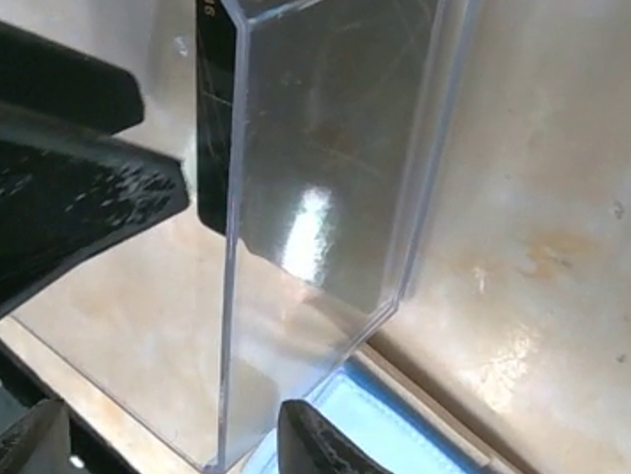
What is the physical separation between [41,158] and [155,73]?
0.07m

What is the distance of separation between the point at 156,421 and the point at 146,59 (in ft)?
0.49

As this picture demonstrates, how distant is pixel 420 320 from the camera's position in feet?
0.59

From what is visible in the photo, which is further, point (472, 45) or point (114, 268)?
point (114, 268)

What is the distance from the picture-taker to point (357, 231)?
0.526 feet

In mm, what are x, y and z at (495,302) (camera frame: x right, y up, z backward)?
(36, -14, -165)

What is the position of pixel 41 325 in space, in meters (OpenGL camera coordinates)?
(-0.118, -0.038, -0.317)

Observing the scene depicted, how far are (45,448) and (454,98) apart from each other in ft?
0.32

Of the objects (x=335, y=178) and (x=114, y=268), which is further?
(x=114, y=268)

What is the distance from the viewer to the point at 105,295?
26.7 cm

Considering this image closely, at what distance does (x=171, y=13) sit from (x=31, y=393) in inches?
9.84

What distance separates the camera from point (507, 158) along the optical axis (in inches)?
5.85

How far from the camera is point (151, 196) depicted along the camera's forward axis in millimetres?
161

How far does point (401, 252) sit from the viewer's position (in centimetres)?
17.1

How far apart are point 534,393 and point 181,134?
0.11m

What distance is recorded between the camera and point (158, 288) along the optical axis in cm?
24.3

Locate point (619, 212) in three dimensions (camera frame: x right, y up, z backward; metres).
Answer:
(0.051, 0.004, -0.140)

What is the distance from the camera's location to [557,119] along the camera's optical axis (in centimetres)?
14.0

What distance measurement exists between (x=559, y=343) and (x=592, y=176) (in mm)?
36

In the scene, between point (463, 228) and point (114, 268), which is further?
point (114, 268)

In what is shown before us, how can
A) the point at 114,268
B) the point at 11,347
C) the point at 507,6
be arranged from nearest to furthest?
the point at 507,6
the point at 114,268
the point at 11,347

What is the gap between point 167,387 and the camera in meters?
0.27

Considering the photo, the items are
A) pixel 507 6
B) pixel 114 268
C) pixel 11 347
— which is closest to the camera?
pixel 507 6
